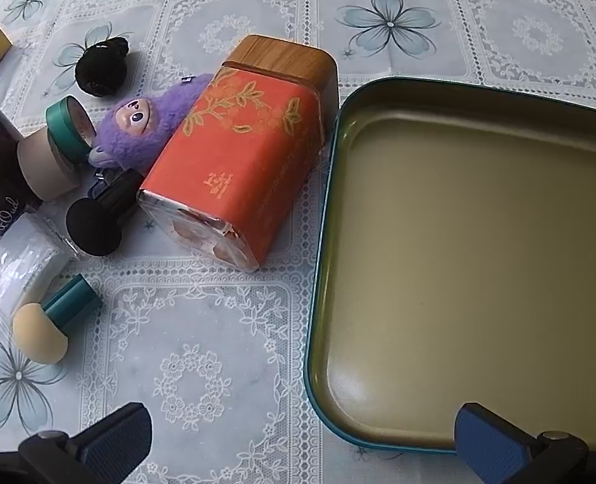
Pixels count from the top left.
Query: Depth estimate for the empty gold tray at 536,257, please.
(A) 5 inches
(B) 10 inches
Result: (B)
Query: Check whether the distance from the camera to the purple plush at 143,121 exceeds 6 inches.
(A) Yes
(B) No
Result: (A)
Query: From where this photo was taken, how far away is the counter at 231,333?
(A) 5 inches
(B) 10 inches
Result: (B)
Query: i need the depth for the spot at 248,405
(A) 4 inches
(B) 9 inches
Result: (B)
Query: Estimate how far the spot at 248,405 lies from the purple plush at 143,121 in the physical scene.
(A) 15 inches
(B) 31 inches
(C) 64 inches
(D) 7 inches
Result: (D)
Query: Who's closer to the camera, the spot at 121,196 or the spot at 252,438?
(A) the spot at 121,196
(B) the spot at 252,438
Result: (B)
Query: Find out if the spot at 235,322 is farther than 30 inches from the camera
(A) Yes
(B) No
Result: (B)
Query: what is distance of the spot at 396,342 to the camera
(A) 4 inches
(B) 2 inches
(C) 10 inches
(D) 6 inches
Result: (C)
